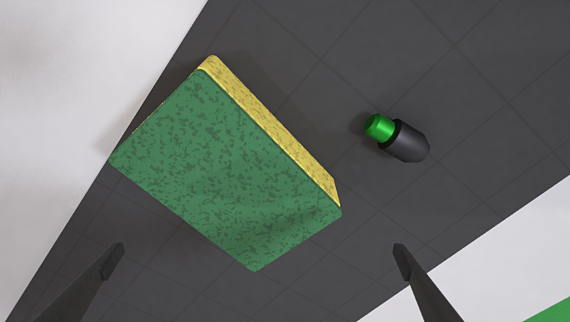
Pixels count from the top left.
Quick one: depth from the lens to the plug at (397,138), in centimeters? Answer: 17
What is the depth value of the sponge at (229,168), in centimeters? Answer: 16
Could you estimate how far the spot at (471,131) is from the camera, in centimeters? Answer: 19
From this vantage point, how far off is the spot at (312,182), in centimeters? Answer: 17
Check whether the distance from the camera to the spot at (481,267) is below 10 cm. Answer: No.
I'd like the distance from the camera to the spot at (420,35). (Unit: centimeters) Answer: 17
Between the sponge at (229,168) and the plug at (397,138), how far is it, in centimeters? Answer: 9
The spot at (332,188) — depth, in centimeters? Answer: 19
